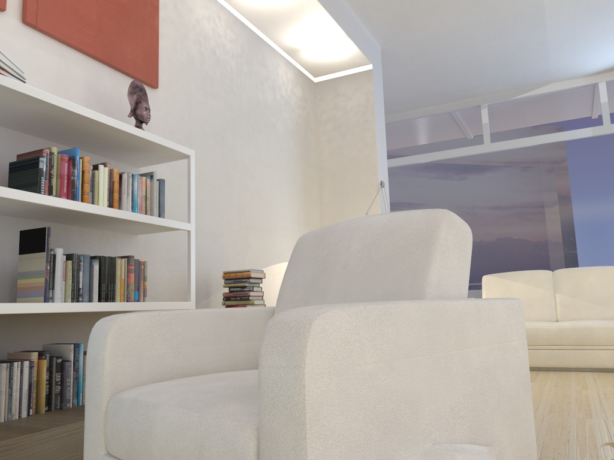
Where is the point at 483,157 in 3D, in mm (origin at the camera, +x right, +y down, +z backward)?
(4630, -1894, -13942)

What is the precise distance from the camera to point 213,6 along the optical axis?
4.46m

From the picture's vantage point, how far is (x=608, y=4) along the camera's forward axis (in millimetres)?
5512

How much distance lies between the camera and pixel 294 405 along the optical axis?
2.86 feet

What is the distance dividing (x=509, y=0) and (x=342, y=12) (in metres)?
1.73

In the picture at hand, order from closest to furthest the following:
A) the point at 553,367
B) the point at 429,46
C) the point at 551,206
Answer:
the point at 553,367 < the point at 429,46 < the point at 551,206

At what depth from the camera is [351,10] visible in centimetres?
545

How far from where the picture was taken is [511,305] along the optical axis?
4.59 ft

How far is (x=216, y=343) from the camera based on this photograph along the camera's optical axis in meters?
1.66

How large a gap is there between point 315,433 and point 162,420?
1.48 feet

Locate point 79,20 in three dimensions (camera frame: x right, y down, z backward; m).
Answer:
(-1.33, -1.22, -3.10)

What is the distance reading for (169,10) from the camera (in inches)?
155

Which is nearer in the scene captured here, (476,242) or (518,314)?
(518,314)

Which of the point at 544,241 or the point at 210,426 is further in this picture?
the point at 544,241

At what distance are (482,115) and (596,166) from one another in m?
1.70

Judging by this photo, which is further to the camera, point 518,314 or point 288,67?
point 288,67

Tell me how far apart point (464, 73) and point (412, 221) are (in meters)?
6.13

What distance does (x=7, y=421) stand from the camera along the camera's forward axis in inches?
83.4

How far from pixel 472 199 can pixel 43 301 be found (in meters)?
12.1

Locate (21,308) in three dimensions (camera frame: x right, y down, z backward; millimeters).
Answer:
(-1157, 318, -2158)

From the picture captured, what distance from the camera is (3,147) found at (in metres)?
2.64

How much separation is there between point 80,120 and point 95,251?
835 mm

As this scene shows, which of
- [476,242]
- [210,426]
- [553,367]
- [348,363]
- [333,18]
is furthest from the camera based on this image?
[476,242]
